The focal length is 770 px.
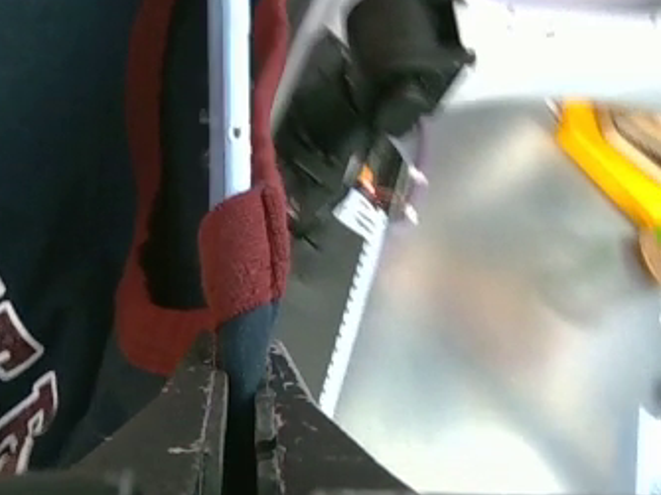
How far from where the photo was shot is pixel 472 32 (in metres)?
0.515

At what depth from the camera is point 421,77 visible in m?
0.503

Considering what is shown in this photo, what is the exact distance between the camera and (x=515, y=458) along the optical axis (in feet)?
2.069

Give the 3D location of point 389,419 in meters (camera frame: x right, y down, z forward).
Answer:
(0.042, 0.124, 0.559)

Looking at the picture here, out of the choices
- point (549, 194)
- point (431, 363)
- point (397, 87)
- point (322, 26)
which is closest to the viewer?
point (397, 87)

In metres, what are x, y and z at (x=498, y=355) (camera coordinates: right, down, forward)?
(0.140, 0.091, 0.662)

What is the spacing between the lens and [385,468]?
0.084m

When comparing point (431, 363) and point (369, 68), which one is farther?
point (431, 363)

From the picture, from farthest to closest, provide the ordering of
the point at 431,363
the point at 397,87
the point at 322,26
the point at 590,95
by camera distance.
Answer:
the point at 322,26, the point at 431,363, the point at 590,95, the point at 397,87

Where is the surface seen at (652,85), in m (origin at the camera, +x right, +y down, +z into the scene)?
(0.220, -0.112, 0.550)

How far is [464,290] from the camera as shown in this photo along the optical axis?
66.5cm

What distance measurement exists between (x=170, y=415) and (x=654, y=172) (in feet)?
2.992

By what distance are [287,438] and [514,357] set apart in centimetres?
60.6

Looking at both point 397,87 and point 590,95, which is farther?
point 590,95

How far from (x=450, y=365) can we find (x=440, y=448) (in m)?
0.070

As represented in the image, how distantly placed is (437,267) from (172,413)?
56.5 centimetres

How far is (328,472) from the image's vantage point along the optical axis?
87 millimetres

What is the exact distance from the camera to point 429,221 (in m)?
0.668

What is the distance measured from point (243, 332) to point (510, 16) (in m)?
0.470

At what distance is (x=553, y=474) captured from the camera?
65.3cm

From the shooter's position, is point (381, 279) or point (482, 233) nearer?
point (381, 279)

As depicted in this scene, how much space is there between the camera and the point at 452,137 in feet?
2.411

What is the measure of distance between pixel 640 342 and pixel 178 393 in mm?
779
